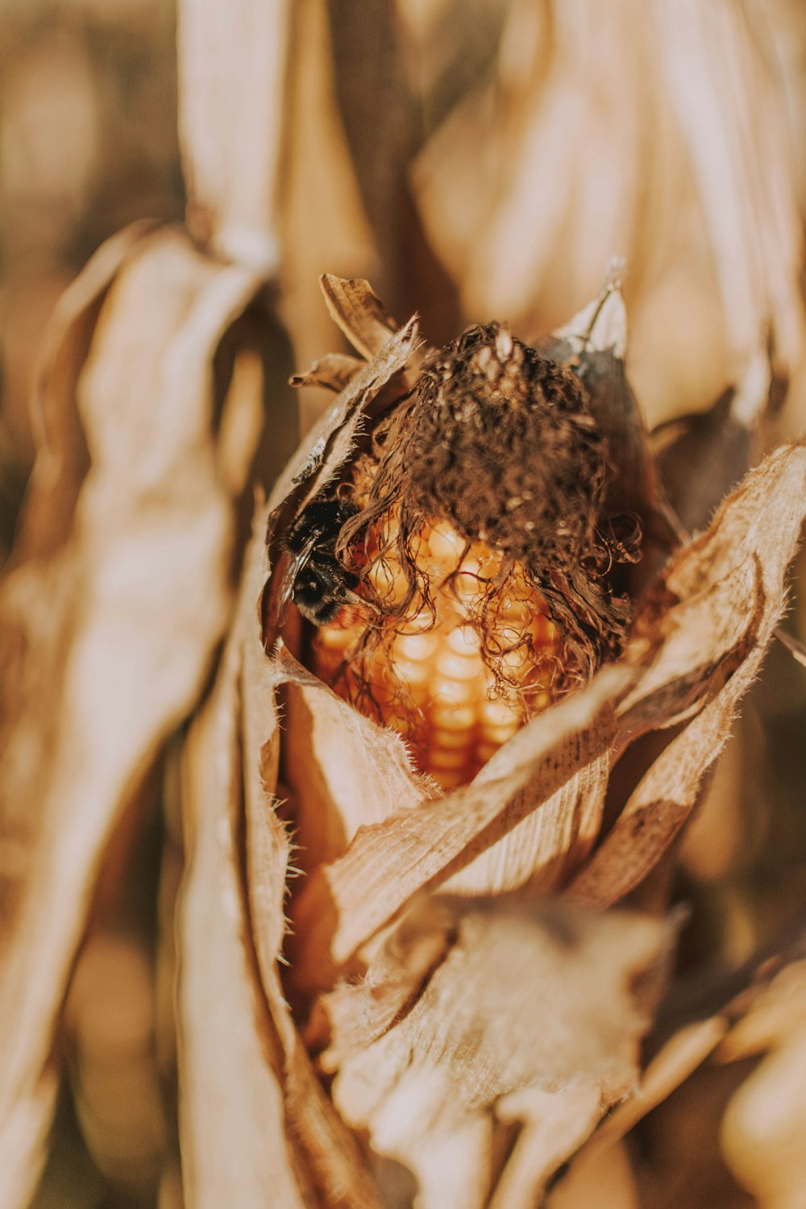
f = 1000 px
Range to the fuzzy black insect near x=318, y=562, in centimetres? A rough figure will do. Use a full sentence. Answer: The fuzzy black insect near x=318, y=562 sits 15 cm from the camera.
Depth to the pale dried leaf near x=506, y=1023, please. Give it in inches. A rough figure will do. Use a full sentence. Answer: From where the picture was taken, the pale dried leaf near x=506, y=1023 is about 5 in away.
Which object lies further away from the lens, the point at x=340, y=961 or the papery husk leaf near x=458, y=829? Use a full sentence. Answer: Of the point at x=340, y=961 and the papery husk leaf near x=458, y=829, the camera is farther from the point at x=340, y=961.
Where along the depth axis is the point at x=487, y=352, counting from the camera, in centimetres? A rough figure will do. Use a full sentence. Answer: Along the camera's viewing axis, the point at x=487, y=352 is 14 cm out.
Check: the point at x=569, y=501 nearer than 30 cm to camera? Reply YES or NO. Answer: YES.
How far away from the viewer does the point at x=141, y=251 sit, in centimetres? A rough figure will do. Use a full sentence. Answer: The distance from the camera to the point at x=141, y=251 is 19 cm.
